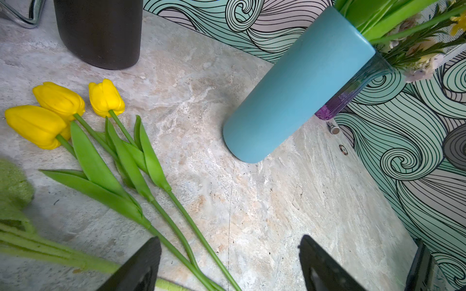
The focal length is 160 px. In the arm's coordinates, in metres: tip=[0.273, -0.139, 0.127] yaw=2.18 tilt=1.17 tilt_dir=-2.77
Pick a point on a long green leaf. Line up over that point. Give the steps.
Long green leaf: pixel (114, 201)
Spot straight below the gripper: (178, 258)
Gap right in the image ≈ -0.077 m
Gap up in the image ≈ 0.043 m
Image right, in the arm's axes = (cos(yaw), sin(yaw)) = (cos(2.18), sin(2.18)) = (-0.572, 0.820)
Image up, in the arm's axes = (-sin(yaw), cos(yaw)) = (-0.820, -0.572)
Move = gap right · image right + gap up · image up = -0.077 · (-0.572, 0.820) + 0.043 · (-0.820, -0.572) = (0.009, -0.088) m
Goal = tip + move = (0.273, -0.139) + (0.009, -0.088) = (0.282, -0.227) m
Length of the move = √(0.009² + (-0.088)²) = 0.088 m
Lined up to begin with (within 0.02 m)? 0.088 ≥ 0.02, so no
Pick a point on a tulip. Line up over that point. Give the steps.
Tulip: pixel (55, 97)
Spot straight below the gripper: (178, 258)
Gap right in the image ≈ -0.163 m
Gap up in the image ≈ 0.130 m
Image right, in the arm's axes = (cos(yaw), sin(yaw)) = (cos(2.18), sin(2.18)) = (-0.572, 0.820)
Image up, in the arm's axes = (-sin(yaw), cos(yaw)) = (-0.820, -0.572)
Move = gap right · image right + gap up · image up = -0.163 · (-0.572, 0.820) + 0.130 · (-0.820, -0.572) = (-0.013, -0.208) m
Goal = tip + move = (0.273, -0.139) + (-0.013, -0.208) = (0.260, -0.347) m
Length of the move = √((-0.013)² + (-0.208)²) = 0.208 m
Lined up to begin with (within 0.02 m)? 0.208 ≥ 0.02, so no
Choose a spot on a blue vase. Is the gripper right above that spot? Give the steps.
Blue vase: pixel (330, 51)
Spot straight below the gripper: (178, 258)
Gap right in the image ≈ 0.080 m
Gap up in the image ≈ 0.161 m
Image right, in the arm's axes = (cos(yaw), sin(yaw)) = (cos(2.18), sin(2.18)) = (-0.572, 0.820)
Image up, in the arm's axes = (-sin(yaw), cos(yaw)) = (-0.820, -0.572)
Move = gap right · image right + gap up · image up = 0.080 · (-0.572, 0.820) + 0.161 · (-0.820, -0.572) = (-0.178, -0.026) m
Goal = tip + move = (0.273, -0.139) + (-0.178, -0.026) = (0.095, -0.165) m
Length of the move = √((-0.178)² + (-0.026)²) = 0.180 m
Lined up (within 0.02 m)? 0.180 ≥ 0.02, so no
